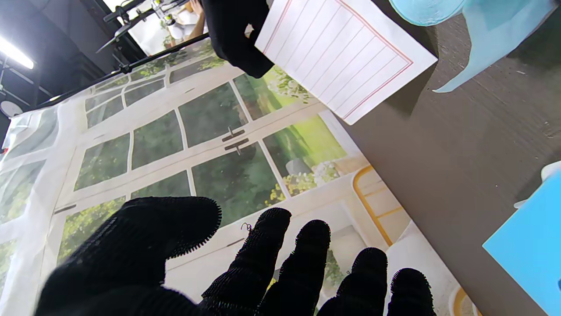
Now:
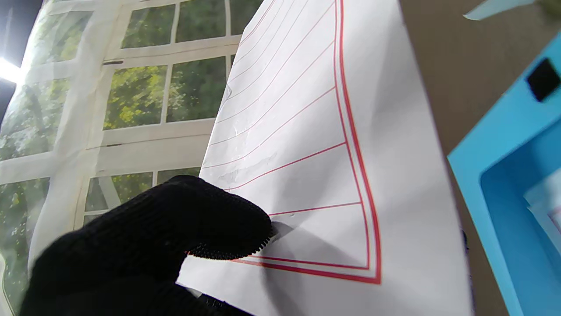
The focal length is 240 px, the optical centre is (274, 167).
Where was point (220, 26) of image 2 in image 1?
[176, 143]
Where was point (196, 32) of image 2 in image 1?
[153, 153]
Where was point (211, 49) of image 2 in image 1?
[170, 166]
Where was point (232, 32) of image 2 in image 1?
[189, 145]
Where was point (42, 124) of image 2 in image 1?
out of view
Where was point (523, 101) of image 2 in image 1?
out of view
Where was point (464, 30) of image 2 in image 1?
[429, 95]
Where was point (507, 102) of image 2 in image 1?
out of view
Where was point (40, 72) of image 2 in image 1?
out of view
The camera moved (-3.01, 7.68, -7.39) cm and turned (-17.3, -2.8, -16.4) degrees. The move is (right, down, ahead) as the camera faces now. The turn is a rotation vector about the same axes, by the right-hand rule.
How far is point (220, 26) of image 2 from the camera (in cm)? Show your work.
Match in image 1: (176, 143)
Lens distortion: small
With the camera's turn undone = (176, 143) rotated by (17.3, 2.8, 16.4) degrees = (203, 39)
Shift in x = 203 - 220 = -17 px
Pixels from centre = 203 - 274 = -71 px
Depth = (focal length * move right - pixels from centre * move ahead) / shift = (240 * (-3.01) - (-71) * (-7.39)) / (-17) = (-722.4 - 524.69) / (-17) = -1247.09 / (-17) = 73.4 cm
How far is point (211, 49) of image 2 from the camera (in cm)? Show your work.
Match in image 1: (170, 166)
Lens distortion: small
With the camera's turn undone = (170, 166) rotated by (17.3, 2.8, 16.4) degrees = (193, 63)
Shift in x = 193 - 211 = -18 px
Pixels from centre = 193 - 274 = -81 px
Depth = (focal length * move right - pixels from centre * move ahead) / shift = (240 * (-3.01) - (-81) * (-7.39)) / (-18) = (-722.4 - 598.59) / (-18) = -1320.99 / (-18) = 73.4 cm
